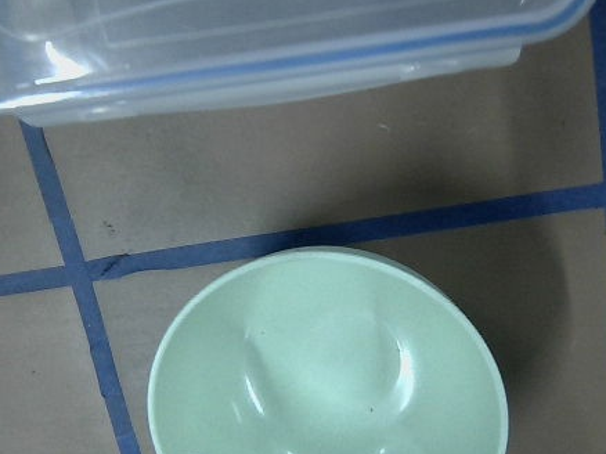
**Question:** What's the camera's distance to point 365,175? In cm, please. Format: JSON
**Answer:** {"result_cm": 26.9}

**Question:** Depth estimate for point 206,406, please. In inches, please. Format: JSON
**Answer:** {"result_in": 10.7}

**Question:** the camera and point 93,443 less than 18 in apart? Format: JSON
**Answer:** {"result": true}

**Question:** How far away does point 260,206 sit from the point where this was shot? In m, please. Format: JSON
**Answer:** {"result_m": 0.281}

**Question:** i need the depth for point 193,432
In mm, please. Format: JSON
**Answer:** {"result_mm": 267}

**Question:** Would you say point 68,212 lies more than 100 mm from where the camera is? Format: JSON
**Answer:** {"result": true}

